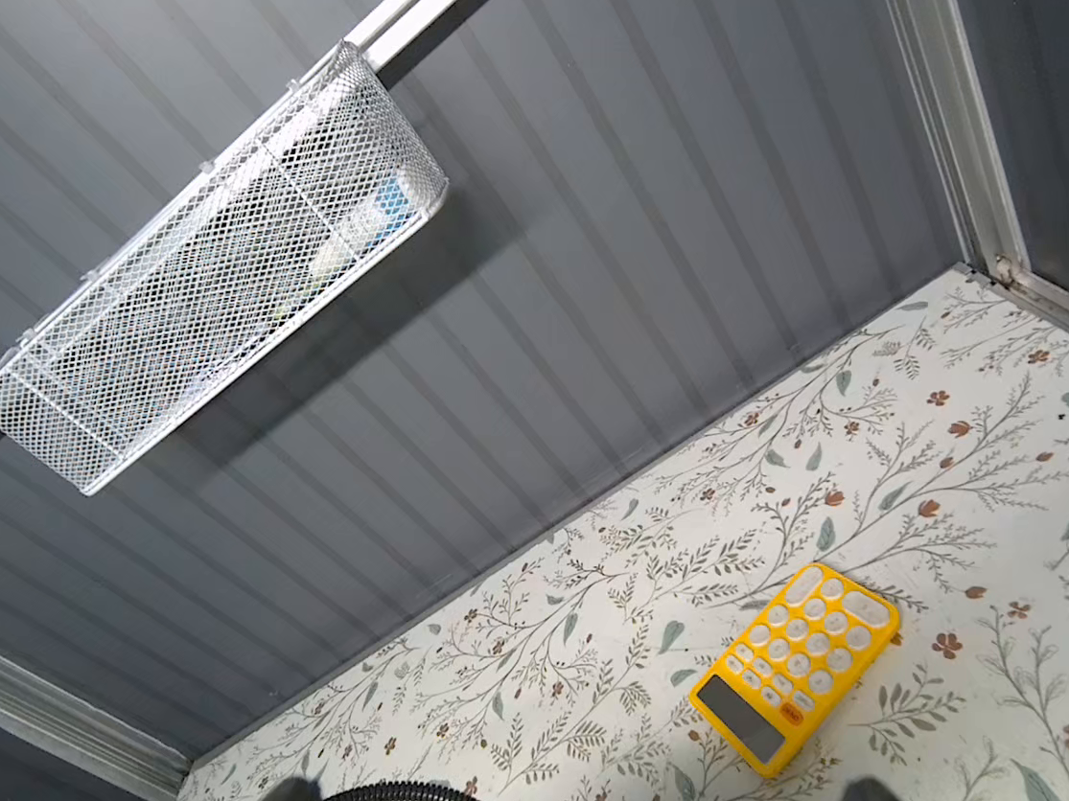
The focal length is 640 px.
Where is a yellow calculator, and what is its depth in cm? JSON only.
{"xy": [770, 692], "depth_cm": 44.2}
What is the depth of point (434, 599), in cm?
83.2
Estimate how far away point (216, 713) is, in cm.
89.4
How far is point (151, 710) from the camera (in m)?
0.877
